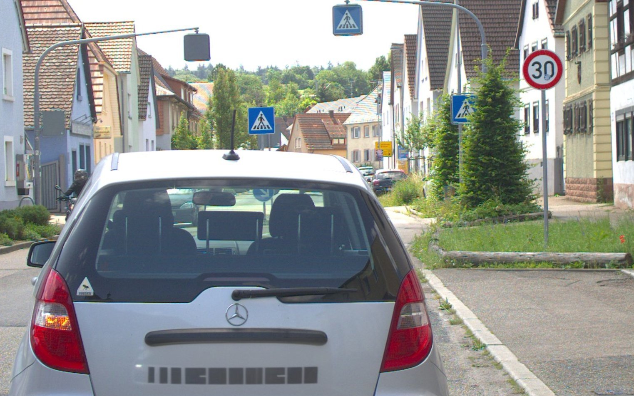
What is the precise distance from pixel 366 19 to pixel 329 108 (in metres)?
2.70

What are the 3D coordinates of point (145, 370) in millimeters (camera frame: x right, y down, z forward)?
(-638, 640, 5312)

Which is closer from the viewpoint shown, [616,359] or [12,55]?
[616,359]

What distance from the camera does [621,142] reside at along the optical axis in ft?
143

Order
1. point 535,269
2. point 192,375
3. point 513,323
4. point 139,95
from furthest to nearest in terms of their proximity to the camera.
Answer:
point 139,95 → point 535,269 → point 513,323 → point 192,375

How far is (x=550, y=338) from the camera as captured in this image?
41.1 feet

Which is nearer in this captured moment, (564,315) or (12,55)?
(564,315)

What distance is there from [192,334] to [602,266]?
14.5 m

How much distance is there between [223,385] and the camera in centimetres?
533

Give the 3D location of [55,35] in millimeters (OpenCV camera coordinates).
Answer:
(-9627, -5969, 52536)

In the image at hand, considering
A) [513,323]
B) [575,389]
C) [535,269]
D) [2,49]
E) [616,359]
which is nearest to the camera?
[575,389]

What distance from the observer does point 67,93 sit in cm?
5080

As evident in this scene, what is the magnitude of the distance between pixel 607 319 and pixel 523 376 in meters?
3.37

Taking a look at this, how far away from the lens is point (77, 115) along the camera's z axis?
43723mm

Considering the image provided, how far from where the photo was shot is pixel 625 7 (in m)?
39.7

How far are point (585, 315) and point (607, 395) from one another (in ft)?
15.9

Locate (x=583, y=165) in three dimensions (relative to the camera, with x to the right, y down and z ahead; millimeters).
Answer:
(9331, -1131, 50166)

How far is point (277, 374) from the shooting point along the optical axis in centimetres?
536

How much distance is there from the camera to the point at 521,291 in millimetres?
17005

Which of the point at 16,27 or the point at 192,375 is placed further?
the point at 16,27

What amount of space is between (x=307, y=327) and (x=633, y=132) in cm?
3508

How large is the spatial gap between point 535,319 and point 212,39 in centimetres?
3180

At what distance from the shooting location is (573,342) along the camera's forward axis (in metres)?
12.2
